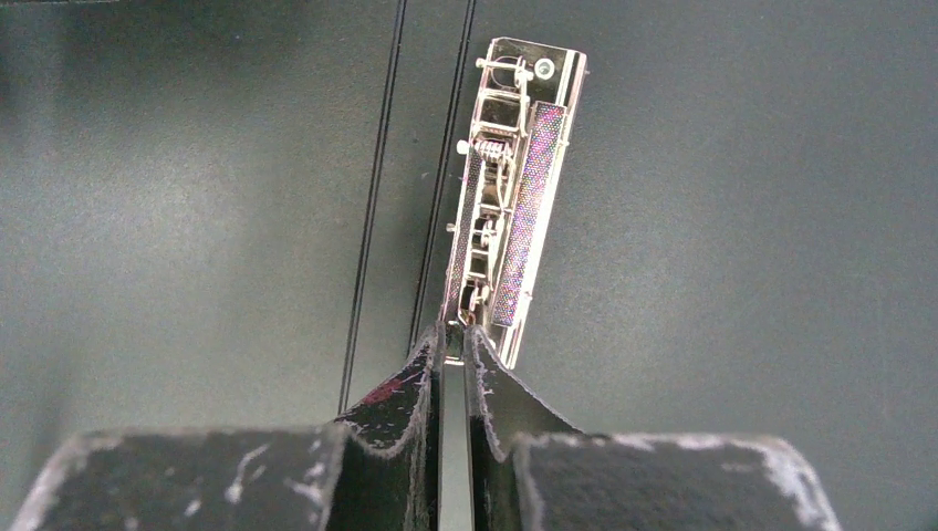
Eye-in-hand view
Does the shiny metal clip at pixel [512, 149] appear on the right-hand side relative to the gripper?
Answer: Yep.
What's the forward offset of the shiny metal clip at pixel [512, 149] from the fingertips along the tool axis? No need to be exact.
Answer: 39 mm in the pointing direction.
